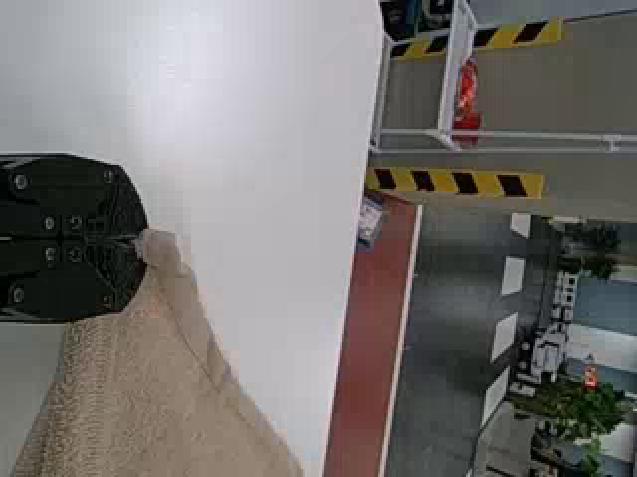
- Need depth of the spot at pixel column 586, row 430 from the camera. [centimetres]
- 760.6 centimetres
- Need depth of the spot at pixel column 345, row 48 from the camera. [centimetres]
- 37.2 centimetres
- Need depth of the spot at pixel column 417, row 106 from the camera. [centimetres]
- 204.7 centimetres
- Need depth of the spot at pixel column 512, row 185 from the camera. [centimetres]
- 183.4 centimetres
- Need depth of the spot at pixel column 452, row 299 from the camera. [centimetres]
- 404.9 centimetres
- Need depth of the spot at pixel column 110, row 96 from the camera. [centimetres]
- 20.0 centimetres
